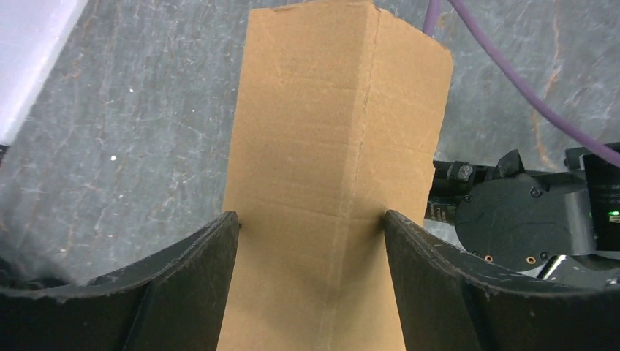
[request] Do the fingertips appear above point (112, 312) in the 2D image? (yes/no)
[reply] Yes.
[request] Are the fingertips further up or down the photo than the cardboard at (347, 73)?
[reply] Down.
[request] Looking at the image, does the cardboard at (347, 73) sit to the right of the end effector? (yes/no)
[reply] Yes.
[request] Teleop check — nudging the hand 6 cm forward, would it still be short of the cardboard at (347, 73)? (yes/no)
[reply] No.
